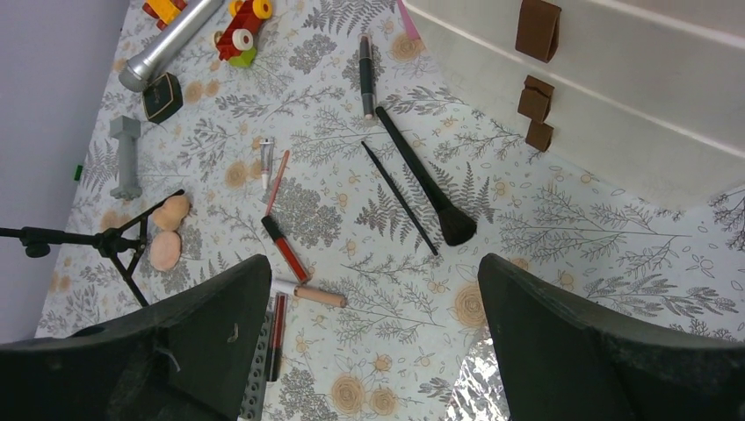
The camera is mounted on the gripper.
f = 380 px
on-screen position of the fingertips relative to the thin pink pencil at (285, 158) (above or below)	below
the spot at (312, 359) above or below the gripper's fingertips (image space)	below
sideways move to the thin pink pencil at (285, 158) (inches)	4.7 to the left
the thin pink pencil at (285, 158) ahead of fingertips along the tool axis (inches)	11.8
